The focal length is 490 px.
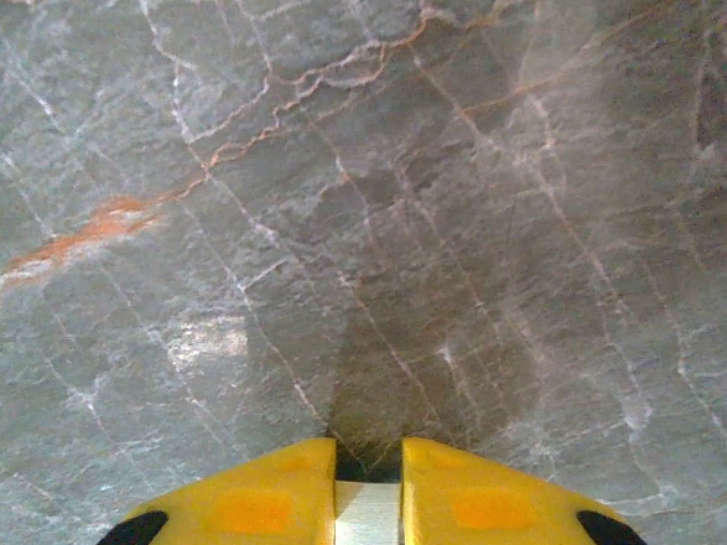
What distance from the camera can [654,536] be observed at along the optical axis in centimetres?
9.5

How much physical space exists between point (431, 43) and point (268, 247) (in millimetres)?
38

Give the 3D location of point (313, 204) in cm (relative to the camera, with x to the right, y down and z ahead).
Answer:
(-0.7, -1.0, 7.4)

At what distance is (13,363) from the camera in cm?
8.9

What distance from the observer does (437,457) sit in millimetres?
79

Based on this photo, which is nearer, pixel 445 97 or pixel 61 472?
pixel 445 97

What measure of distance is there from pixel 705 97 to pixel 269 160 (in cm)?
6.1

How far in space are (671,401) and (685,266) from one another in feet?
0.084

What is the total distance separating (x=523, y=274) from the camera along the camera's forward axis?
0.249 feet

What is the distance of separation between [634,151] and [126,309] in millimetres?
84

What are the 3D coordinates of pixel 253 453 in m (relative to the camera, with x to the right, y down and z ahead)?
(-0.021, 0.035, 0.093)

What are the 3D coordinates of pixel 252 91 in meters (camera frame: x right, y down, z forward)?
(-0.016, -0.025, 0.068)

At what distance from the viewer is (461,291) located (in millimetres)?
78

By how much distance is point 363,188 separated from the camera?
0.072 m

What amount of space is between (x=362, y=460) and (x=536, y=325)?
1.64 inches

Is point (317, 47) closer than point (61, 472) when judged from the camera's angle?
Yes

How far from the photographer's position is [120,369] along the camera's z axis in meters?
0.088

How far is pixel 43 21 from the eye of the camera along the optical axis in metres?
0.067

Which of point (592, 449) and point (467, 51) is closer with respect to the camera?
point (467, 51)

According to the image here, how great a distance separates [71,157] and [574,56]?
0.074 metres

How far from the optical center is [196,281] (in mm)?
80
